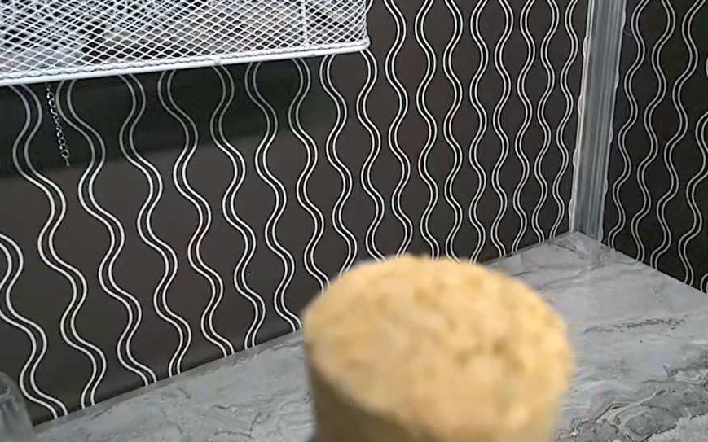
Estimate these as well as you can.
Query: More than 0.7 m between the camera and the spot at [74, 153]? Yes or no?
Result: No
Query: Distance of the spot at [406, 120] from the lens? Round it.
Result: Its depth is about 0.68 m.
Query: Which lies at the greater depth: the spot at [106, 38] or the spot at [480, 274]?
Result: The spot at [106, 38] is more distant.
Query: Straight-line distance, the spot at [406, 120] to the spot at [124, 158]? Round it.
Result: Roughly 0.32 m.
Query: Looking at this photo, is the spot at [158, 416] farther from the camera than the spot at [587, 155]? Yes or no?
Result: No
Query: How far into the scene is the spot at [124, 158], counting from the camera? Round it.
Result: 0.56 m from the camera.
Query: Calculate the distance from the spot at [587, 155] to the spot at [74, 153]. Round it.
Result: My estimate is 0.69 m.
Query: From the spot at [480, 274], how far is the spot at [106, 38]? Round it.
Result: My estimate is 0.39 m.
